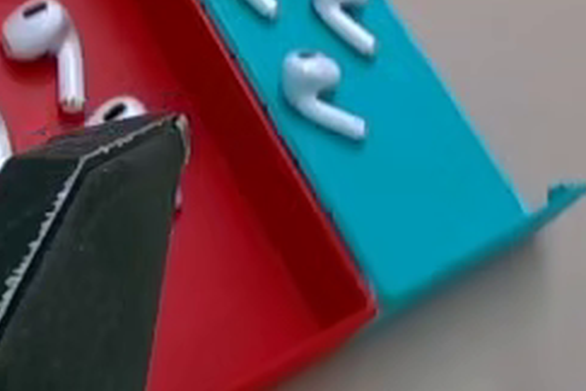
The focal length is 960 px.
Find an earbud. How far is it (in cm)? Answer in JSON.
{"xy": [37, 30], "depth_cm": 24.0}
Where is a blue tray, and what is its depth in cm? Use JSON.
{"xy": [423, 203], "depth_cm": 27.1}
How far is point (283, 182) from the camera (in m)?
0.233
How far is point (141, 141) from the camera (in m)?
0.090
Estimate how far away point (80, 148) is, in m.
0.081
